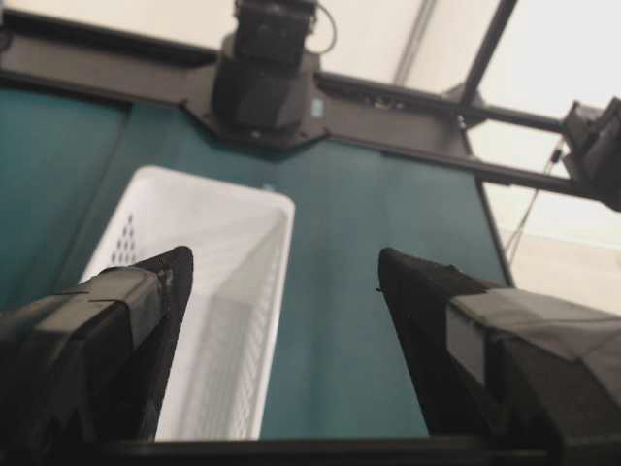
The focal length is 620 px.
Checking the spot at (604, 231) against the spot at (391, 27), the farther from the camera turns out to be the spot at (604, 231).
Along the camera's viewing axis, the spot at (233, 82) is 77.7 cm out.
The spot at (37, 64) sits 82.5 cm from the camera.
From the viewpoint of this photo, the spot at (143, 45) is 90.3 cm away.
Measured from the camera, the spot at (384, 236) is 72.2 cm away.
